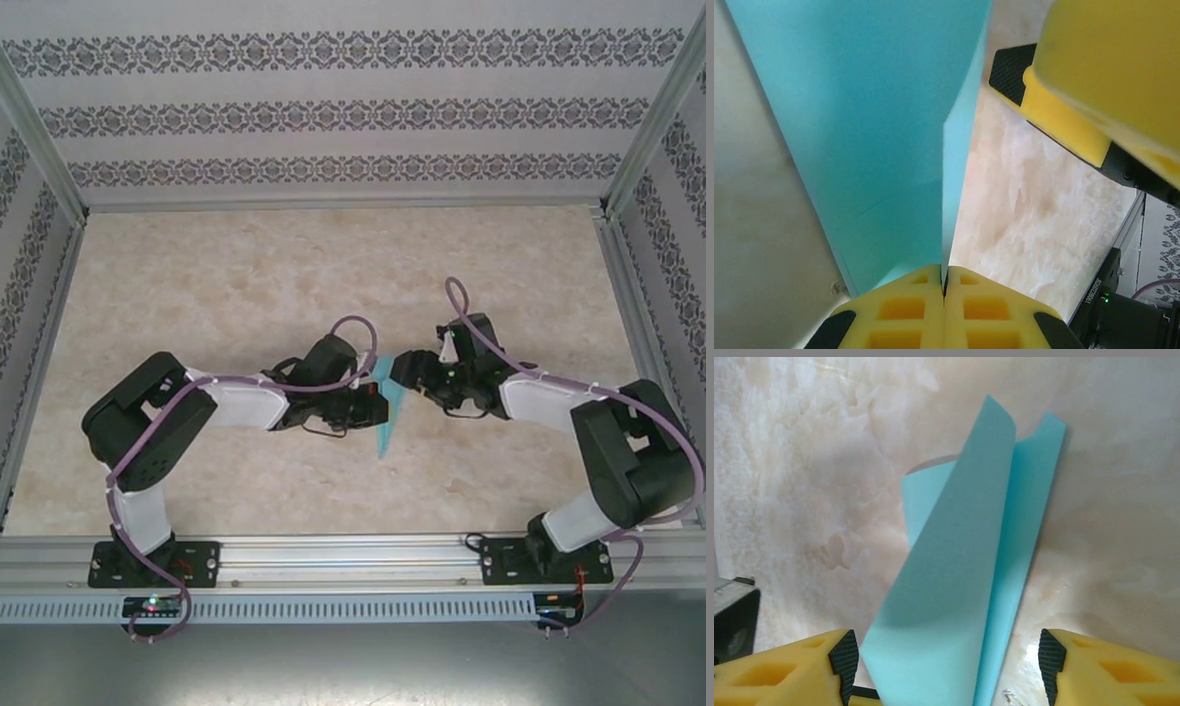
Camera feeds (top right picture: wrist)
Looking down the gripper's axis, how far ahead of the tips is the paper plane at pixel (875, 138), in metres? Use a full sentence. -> The fingertips would draw even with the paper plane at pixel (875, 138) after a forward move of 0.016 metres.
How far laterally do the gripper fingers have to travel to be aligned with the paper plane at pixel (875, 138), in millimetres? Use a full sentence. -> The sideways correction needed to align the end effector with the paper plane at pixel (875, 138) is 22 millimetres to the left.
